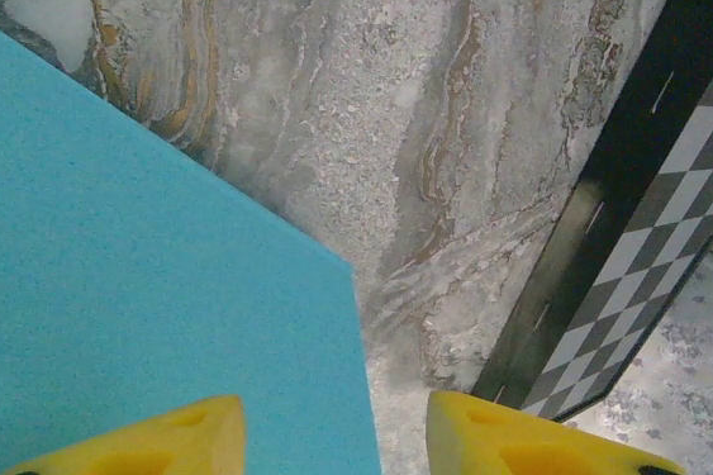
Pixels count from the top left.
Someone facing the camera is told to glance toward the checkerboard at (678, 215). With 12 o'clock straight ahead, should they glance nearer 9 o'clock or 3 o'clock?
9 o'clock

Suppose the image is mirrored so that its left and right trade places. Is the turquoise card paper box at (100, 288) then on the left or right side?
right

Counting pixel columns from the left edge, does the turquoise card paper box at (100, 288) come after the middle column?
no

